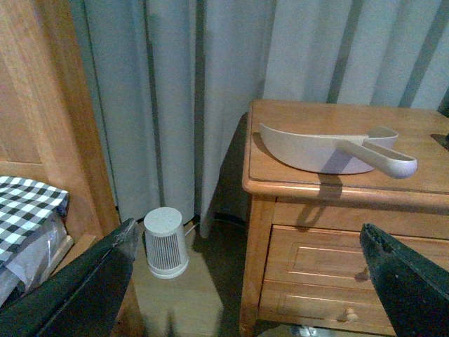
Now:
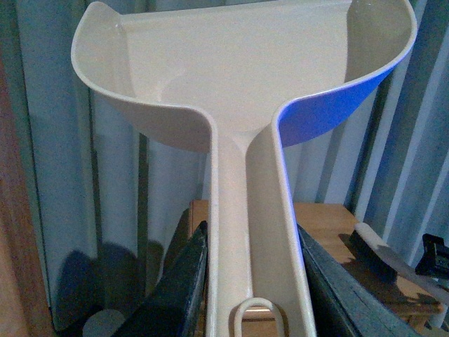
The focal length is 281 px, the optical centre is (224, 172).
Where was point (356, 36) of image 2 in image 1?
out of view
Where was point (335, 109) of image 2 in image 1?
out of view
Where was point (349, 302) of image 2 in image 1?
on the gripper
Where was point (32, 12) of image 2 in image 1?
out of view
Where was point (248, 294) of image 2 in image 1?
moved
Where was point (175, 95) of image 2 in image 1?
out of view
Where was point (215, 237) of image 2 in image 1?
moved
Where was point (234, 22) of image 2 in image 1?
out of view
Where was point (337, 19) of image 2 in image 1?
out of view
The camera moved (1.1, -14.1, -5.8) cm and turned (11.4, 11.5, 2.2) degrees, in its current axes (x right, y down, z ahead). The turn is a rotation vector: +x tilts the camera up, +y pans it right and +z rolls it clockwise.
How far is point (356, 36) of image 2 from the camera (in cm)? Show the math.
Same point in image 1: out of view, so can't triangulate
Estimated depth ≈ 20.9 cm
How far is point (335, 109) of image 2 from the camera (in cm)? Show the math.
Same point in image 1: out of view, so can't triangulate
Estimated depth ≈ 12.3 cm
